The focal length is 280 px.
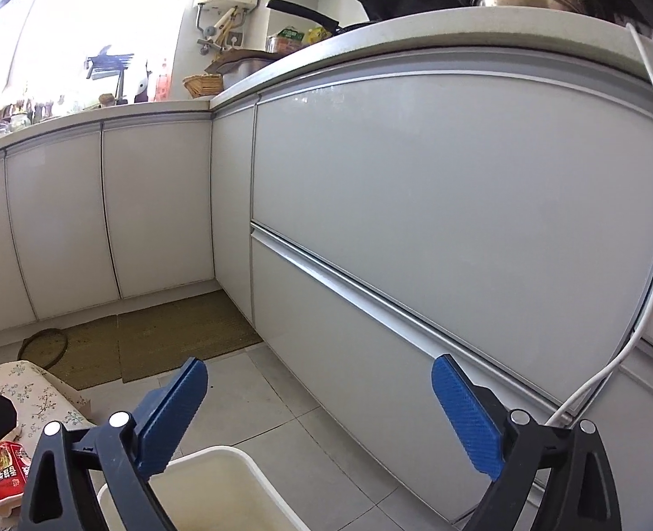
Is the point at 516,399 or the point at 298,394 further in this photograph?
the point at 298,394

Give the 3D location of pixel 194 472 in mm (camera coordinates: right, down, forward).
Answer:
(-166, 257, 251)

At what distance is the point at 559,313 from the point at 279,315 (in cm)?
56.1

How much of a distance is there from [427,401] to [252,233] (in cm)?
55.0

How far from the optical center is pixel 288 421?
59.8 centimetres

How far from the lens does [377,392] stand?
40.2 cm

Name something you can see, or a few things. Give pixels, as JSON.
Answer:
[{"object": "wrapper", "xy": [6, 473]}, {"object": "bin", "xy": [280, 495]}]

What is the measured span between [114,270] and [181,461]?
32.50 inches

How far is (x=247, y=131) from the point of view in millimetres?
612

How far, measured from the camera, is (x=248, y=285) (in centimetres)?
75.9

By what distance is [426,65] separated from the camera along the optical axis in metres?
0.244

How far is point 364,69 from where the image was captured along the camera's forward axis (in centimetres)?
31.5

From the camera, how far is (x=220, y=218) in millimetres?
875

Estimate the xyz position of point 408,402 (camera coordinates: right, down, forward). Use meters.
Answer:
(0.118, 0.193, 0.352)

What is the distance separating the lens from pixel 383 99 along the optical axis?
11.95 inches

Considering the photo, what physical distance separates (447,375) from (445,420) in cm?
28.3

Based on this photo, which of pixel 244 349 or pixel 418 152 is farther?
pixel 244 349

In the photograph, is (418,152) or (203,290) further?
(203,290)
